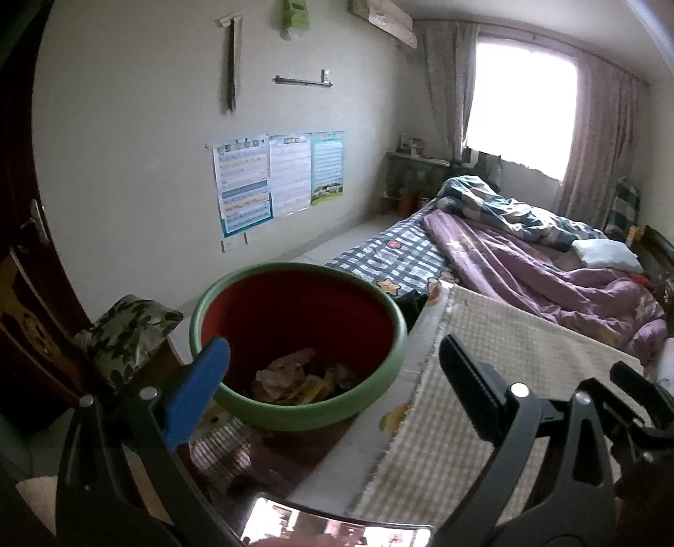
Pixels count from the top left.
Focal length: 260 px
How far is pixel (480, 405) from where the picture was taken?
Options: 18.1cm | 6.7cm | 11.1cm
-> 6.7cm
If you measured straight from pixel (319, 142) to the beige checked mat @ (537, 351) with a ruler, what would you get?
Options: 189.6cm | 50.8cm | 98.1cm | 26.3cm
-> 189.6cm
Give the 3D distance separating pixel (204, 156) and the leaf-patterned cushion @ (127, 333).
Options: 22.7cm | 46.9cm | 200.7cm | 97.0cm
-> 97.0cm
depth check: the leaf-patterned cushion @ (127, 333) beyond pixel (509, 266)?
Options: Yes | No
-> No
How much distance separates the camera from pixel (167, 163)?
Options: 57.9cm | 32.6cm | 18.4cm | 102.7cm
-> 102.7cm
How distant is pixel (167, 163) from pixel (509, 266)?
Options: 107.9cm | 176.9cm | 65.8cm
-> 176.9cm
